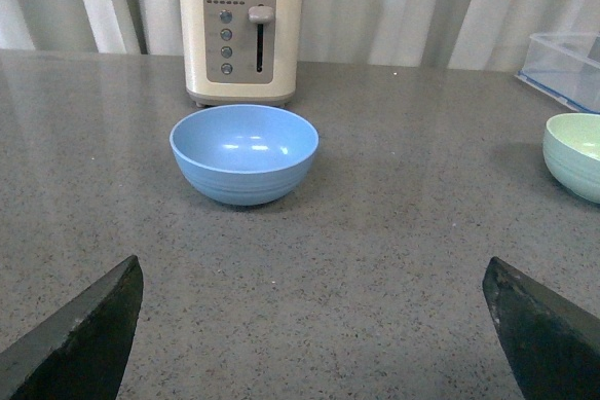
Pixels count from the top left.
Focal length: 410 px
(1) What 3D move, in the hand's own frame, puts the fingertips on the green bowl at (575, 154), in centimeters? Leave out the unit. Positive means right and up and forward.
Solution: [28.5, -10.0, 27.4]
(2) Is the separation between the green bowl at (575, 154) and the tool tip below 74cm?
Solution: yes
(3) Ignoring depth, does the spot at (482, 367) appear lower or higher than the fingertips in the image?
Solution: lower
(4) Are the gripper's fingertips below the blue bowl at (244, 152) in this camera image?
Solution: yes
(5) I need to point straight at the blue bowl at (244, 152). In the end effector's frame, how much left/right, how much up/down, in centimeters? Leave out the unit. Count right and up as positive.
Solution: [-3.7, -12.5]
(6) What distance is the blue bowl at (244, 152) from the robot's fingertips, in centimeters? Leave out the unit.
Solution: 35.3
